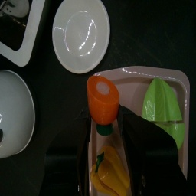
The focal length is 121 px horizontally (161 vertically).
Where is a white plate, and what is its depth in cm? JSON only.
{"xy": [80, 34], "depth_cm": 20.0}
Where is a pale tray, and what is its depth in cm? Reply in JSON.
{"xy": [177, 75], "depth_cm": 17.3}
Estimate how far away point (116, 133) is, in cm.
19.6
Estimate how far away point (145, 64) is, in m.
0.191
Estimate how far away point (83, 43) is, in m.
0.200
